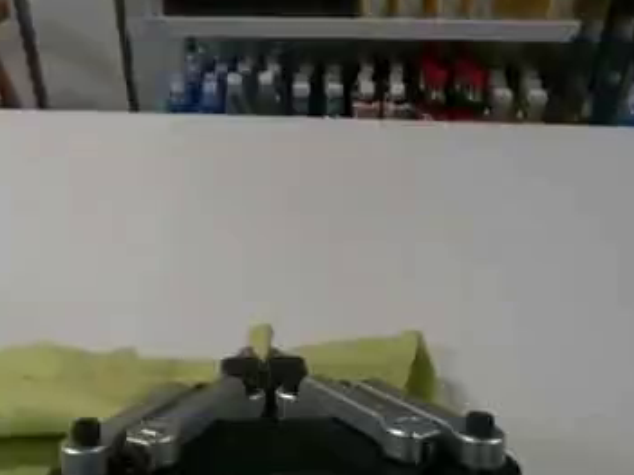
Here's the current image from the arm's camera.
Operator: What's the camera's distance to the spot at (74, 71)?
A) 199.6 centimetres B) 298.5 centimetres
Robot: A
Operator: Distance of the spot at (555, 170) from the lens?
A) 11.7 centimetres B) 112.6 centimetres C) 24.9 centimetres D) 53.0 centimetres
Robot: D
Operator: So how far away from us is the spot at (443, 226) in this picture?
A) 4.4 centimetres B) 20.8 centimetres C) 45.1 centimetres D) 9.6 centimetres
Robot: C
Operator: For this image, is the camera closer to the spot at (347, 94) or not, when compared with the spot at (4, 333)?
A) No B) Yes
Robot: A
Operator: Tell me the distance from the viewpoint to the spot at (217, 311).
A) 63.0 centimetres B) 109.6 centimetres C) 36.3 centimetres D) 20.9 centimetres
Robot: C
Operator: Can you tell how far the spot at (239, 0) is from the camera?
A) 183.5 centimetres B) 129.3 centimetres C) 260.3 centimetres
Robot: B
